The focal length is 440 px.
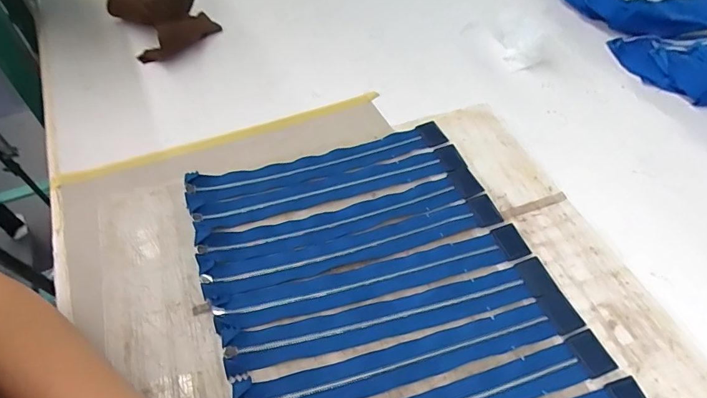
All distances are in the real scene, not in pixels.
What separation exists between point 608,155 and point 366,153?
0.931ft

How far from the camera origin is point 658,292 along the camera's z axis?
0.41 meters

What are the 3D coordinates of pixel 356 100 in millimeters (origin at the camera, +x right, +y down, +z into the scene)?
(3, -124, 556)

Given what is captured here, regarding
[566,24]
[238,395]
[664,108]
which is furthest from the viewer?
[566,24]

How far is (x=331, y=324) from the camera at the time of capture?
0.37 m

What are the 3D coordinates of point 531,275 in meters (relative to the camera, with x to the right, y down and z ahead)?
(0.163, 0.071, 0.407)

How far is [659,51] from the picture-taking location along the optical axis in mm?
607

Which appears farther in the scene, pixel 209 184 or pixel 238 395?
pixel 209 184

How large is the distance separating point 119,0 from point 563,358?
67.0 cm

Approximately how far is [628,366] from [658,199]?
8.42 inches

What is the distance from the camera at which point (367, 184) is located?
468 millimetres

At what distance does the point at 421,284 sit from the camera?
39.5 centimetres

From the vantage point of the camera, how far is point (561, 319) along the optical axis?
382 millimetres

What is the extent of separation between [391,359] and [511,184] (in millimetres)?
238

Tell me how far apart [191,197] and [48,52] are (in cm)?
40.2

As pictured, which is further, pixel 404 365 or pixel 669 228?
pixel 669 228

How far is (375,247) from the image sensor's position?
0.42 m

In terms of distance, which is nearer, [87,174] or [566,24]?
[87,174]

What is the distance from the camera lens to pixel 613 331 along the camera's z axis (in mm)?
380

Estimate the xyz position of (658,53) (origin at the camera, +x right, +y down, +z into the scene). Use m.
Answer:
(0.399, -0.190, 0.602)

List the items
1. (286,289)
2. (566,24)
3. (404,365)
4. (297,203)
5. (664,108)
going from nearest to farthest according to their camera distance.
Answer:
1. (404,365)
2. (286,289)
3. (297,203)
4. (664,108)
5. (566,24)

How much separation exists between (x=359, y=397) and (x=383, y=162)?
0.25 m

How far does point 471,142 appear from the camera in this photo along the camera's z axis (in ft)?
1.68
